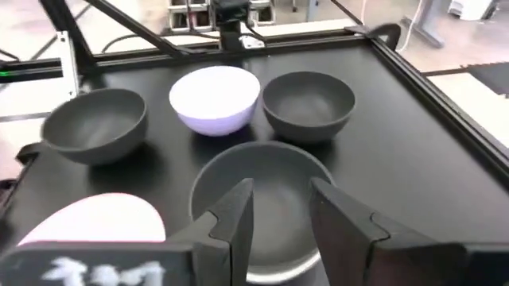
> Right or left — which way should the gripper go to line up with the white bowl near 215,94?
left
> With respect to the white bowl near 215,94, is the black top bowl near 308,98 on the right or the left as seen in the photo?
right
> Would the gripper fingertips undershoot the white bowl near 215,94 given a forward move of 89 centimetres?
no
